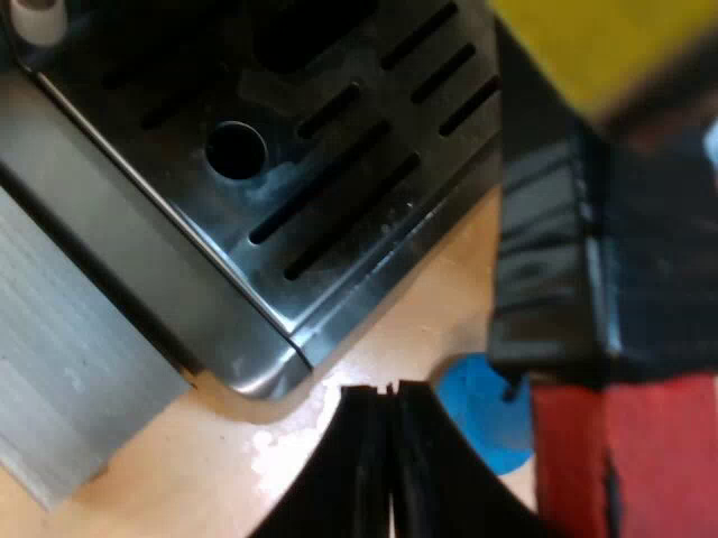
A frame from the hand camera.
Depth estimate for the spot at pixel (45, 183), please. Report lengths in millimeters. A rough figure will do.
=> About 201 millimetres from the camera.
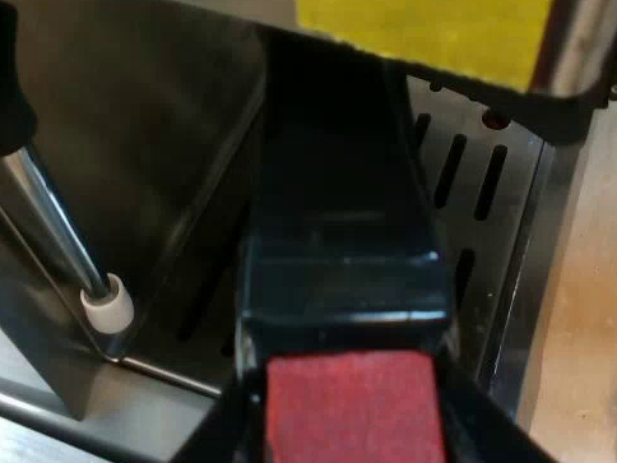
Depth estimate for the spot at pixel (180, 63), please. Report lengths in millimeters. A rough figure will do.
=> About 246 millimetres from the camera.
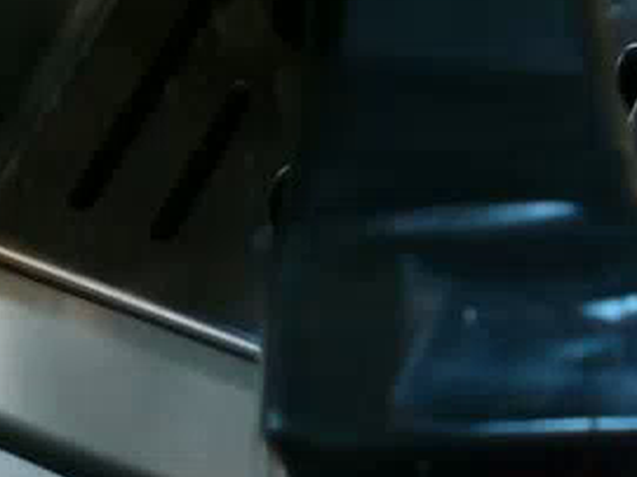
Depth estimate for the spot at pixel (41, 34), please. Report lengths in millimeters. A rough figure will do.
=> About 258 millimetres from the camera.
